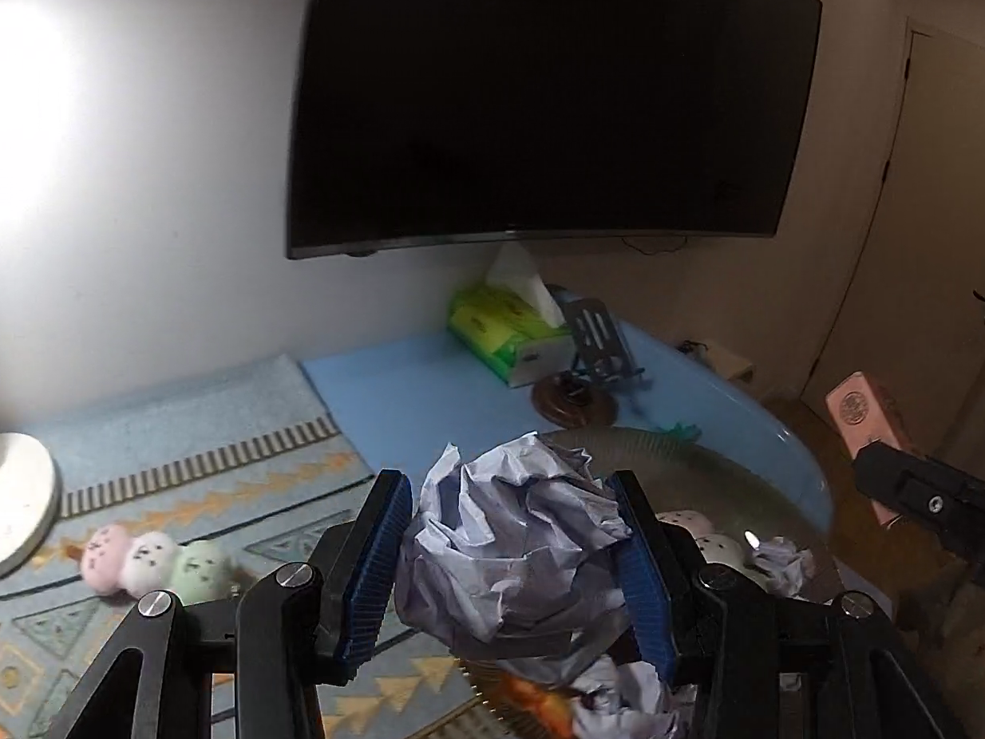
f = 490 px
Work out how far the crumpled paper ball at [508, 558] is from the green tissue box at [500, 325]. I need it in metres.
roughly 0.439 m
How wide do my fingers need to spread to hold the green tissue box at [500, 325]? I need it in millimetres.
About 84 mm, judging by the image.
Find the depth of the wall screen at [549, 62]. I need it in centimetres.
Its depth is about 37.9 cm.
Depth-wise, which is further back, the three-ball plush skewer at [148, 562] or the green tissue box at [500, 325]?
The green tissue box is farther.
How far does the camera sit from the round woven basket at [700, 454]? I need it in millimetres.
Roughly 359 mm.
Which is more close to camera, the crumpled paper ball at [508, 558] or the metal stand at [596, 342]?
That would be the crumpled paper ball.
